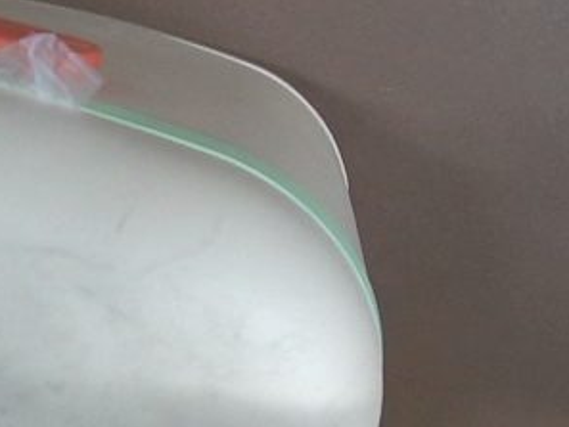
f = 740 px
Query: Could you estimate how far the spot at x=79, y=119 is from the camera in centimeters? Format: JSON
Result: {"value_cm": 14.7}
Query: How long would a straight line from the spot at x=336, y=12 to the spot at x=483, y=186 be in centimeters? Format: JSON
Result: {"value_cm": 9.5}
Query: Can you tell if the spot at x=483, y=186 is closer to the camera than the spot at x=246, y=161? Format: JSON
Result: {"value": false}
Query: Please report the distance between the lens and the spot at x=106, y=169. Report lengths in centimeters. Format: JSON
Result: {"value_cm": 14.1}
